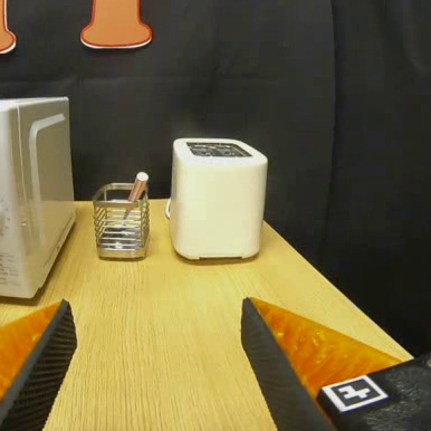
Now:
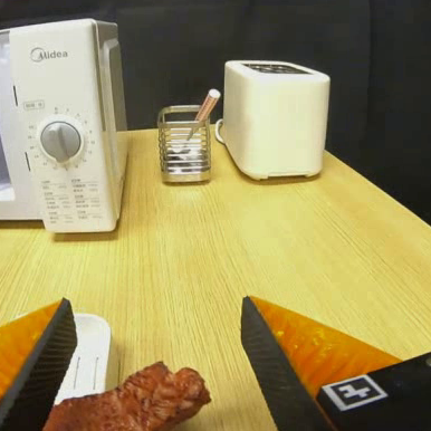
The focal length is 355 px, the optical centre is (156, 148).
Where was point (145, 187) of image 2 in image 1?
[78, 259]
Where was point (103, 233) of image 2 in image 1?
[23, 299]
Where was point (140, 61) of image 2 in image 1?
[100, 133]
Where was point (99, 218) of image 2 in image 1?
[18, 285]
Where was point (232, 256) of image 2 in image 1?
[140, 337]
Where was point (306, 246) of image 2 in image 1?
[218, 333]
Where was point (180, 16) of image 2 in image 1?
[140, 87]
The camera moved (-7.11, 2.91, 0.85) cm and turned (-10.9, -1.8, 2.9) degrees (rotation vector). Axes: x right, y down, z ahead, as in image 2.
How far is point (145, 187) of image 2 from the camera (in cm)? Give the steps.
Match in image 1: (78, 259)
Lens distortion: too large to triangulate
Depth ≈ 49.1 cm
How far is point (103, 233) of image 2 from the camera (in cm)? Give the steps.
Match in image 1: (23, 299)
Lens distortion: too large to triangulate
Depth ≈ 38.1 cm
